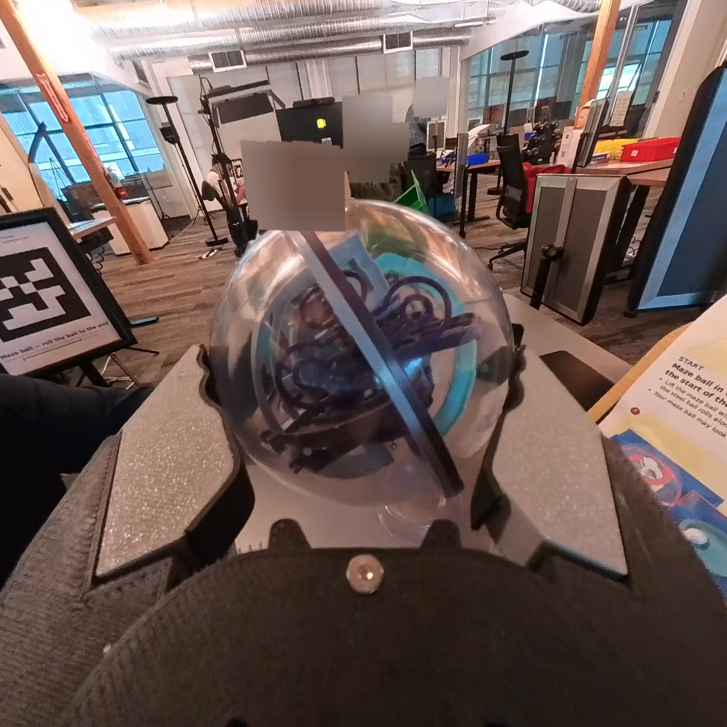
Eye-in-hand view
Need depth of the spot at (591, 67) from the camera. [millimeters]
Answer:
It's roughly 4681 mm from the lens.
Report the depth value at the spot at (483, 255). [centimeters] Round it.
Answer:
Estimated at 323 cm.
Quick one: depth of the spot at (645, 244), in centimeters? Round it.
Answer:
Maybe 48 cm.
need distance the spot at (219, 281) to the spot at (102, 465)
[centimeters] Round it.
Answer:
It comes to 404 cm.
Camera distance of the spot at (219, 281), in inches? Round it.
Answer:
Depth: 143 in.
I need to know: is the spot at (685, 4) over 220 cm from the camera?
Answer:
Yes.
